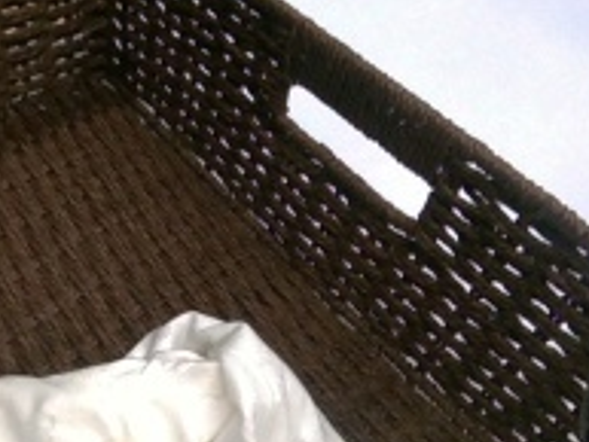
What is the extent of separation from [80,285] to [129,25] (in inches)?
6.05

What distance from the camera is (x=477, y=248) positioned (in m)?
0.261

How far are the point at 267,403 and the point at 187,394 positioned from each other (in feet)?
0.094

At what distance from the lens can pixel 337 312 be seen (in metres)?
0.328

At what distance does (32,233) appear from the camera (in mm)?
318

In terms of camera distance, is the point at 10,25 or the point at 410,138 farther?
the point at 10,25

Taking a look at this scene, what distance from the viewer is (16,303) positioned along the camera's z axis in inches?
11.44

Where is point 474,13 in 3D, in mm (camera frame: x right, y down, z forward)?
(140, -164, 563)

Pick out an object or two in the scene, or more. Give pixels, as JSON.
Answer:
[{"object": "basket", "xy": [407, 205]}]

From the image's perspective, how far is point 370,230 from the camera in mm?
297

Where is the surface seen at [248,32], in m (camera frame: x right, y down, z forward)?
(-0.021, -0.084, 0.301)

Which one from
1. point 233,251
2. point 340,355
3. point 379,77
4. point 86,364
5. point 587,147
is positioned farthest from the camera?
point 587,147

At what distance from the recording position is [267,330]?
0.311m

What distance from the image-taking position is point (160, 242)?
33.1 cm

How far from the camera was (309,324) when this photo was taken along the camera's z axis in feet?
1.045

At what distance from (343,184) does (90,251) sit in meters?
0.127

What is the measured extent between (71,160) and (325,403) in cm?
18.7
